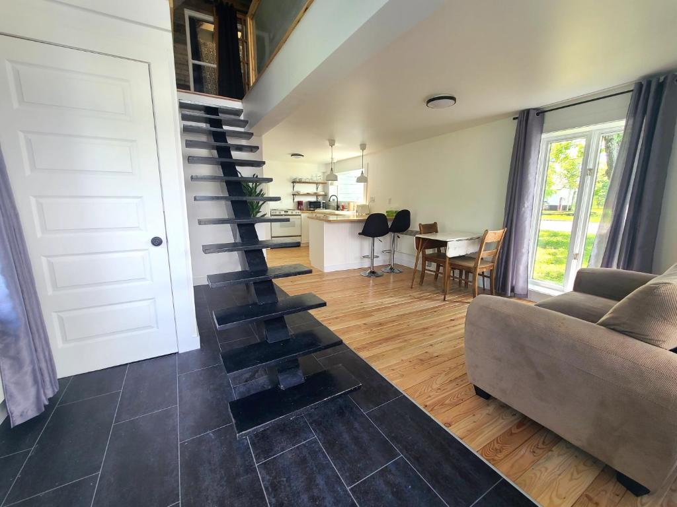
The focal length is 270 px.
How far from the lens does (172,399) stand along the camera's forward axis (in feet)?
5.54

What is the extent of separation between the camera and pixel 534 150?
10.2ft

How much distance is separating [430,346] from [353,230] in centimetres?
278

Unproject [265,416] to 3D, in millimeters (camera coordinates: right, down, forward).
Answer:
(-404, 905, 1478)

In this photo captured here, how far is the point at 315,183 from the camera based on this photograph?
7863 millimetres

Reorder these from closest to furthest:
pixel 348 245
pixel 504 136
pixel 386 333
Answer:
pixel 386 333
pixel 504 136
pixel 348 245

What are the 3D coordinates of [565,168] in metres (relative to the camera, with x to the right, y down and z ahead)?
(2.64, -1.00, 3.11)

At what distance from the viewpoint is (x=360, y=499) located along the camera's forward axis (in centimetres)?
112

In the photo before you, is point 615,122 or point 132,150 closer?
point 132,150

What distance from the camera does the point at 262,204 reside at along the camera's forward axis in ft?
13.2

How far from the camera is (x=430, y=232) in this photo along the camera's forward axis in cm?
419

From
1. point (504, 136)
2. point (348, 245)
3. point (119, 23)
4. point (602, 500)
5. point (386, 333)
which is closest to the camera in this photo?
point (602, 500)

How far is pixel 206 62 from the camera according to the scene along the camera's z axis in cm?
420

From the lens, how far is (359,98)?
2828mm

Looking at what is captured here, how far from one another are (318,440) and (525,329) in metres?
1.20

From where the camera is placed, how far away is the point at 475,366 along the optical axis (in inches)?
65.0

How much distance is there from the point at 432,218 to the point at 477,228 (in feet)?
2.77

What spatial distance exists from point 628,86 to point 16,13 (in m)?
4.58

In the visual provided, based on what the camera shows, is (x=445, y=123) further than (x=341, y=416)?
Yes

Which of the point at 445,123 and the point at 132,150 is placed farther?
the point at 445,123

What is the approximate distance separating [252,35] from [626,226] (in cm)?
460

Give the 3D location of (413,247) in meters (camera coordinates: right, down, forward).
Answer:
(1.41, -0.12, 5.02)

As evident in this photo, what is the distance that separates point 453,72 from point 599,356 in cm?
226
